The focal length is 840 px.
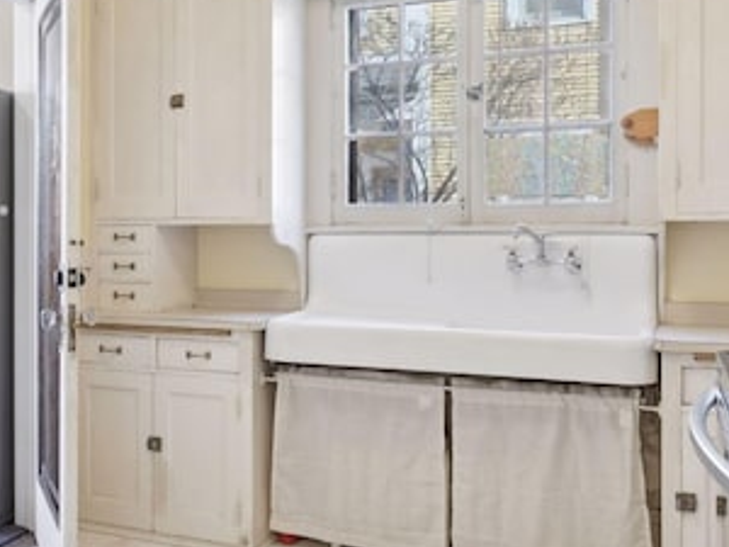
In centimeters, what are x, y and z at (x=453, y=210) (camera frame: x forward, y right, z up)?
(318, 32, 24)

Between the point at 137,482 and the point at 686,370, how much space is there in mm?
1868

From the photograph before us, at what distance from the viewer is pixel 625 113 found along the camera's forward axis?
296 centimetres

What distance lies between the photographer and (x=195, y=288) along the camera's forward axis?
346 centimetres

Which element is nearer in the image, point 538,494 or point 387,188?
point 538,494

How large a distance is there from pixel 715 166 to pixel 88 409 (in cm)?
226

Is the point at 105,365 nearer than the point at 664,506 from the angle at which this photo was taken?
No

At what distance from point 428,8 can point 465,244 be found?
3.01 ft

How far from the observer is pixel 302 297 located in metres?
3.27

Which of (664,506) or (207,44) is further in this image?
(207,44)

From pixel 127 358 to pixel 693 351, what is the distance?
186cm

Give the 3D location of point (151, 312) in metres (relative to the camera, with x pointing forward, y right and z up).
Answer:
(3.13, -0.81, -0.15)

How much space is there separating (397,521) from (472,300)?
0.81 m

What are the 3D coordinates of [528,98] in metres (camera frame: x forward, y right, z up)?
(3.09, 0.59, 0.64)

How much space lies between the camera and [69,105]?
229 cm

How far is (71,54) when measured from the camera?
7.52 ft

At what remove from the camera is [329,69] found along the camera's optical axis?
3316 mm

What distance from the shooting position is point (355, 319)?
3155 millimetres

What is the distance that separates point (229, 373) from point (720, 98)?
1759 mm

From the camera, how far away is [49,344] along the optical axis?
260 cm

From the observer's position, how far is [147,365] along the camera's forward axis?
2.96 meters
